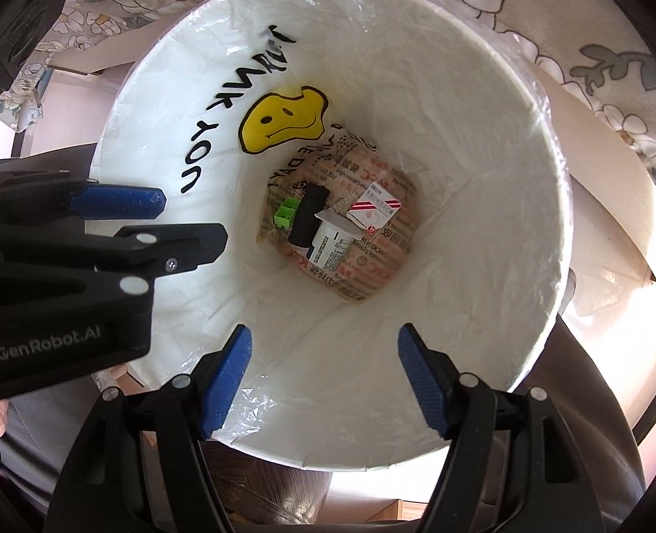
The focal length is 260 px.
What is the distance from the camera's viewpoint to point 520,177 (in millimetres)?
77

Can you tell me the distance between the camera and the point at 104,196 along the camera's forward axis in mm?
96

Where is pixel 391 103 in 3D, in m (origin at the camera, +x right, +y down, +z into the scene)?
(0.042, -0.105, 0.142)

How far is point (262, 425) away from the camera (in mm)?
129

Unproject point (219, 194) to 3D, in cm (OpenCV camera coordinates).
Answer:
(-10.6, -7.1, 23.5)

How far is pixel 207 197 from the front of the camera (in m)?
0.220

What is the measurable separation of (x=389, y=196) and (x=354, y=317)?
0.144 m

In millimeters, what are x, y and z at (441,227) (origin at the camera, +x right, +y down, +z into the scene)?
(93, -32, 199)

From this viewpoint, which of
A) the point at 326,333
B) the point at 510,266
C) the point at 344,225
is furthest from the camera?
the point at 344,225

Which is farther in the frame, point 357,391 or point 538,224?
point 357,391

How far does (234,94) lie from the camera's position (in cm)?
15.2

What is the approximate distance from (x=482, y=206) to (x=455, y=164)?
33 mm

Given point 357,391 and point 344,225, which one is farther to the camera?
point 344,225

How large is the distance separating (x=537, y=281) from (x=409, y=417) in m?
0.095

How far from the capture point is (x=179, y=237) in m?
0.083

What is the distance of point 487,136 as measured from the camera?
0.290ft

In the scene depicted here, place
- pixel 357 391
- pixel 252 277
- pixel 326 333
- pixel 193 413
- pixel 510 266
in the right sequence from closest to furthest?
pixel 193 413 → pixel 510 266 → pixel 357 391 → pixel 326 333 → pixel 252 277

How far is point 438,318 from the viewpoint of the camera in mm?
167

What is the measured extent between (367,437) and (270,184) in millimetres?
296

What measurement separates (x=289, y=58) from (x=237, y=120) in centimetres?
7.9

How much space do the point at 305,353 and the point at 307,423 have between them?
0.074 meters

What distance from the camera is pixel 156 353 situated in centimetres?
13.6
